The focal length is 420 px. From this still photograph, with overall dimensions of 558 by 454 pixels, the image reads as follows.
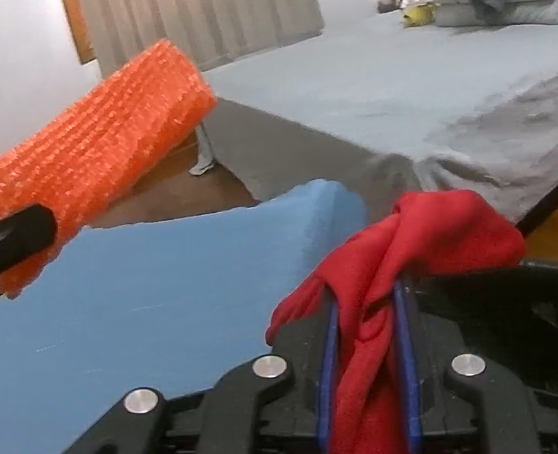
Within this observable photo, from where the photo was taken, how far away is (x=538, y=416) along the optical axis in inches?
2.48

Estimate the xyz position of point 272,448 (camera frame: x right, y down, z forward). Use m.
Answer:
(-0.003, 0.041, 0.072)

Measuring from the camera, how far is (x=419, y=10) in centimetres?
183.9

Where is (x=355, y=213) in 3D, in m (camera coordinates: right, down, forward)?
(0.113, -0.019, 0.624)

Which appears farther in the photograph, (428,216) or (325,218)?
(325,218)

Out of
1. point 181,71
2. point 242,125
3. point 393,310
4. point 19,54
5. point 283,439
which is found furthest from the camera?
point 19,54

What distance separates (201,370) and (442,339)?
0.335 meters

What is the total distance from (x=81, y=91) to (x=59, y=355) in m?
2.304

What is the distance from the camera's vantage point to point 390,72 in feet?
3.908

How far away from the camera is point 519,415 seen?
0.059 metres

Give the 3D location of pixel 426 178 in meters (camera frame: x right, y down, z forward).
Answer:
(0.276, -0.088, 0.755)

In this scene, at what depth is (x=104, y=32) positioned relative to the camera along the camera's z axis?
2197mm

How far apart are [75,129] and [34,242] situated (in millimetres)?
52

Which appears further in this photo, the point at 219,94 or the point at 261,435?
the point at 219,94

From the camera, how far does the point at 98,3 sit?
6.909 ft

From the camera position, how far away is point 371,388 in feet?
0.358

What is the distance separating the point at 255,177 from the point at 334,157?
0.764m

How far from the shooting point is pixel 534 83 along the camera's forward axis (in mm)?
874

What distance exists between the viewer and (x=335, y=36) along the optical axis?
2.074m

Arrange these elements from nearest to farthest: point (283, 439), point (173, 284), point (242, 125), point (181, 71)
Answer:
1. point (283, 439)
2. point (181, 71)
3. point (173, 284)
4. point (242, 125)

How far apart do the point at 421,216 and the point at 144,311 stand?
0.441m

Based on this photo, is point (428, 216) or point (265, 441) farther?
point (428, 216)

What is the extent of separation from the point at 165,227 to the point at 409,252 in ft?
1.941
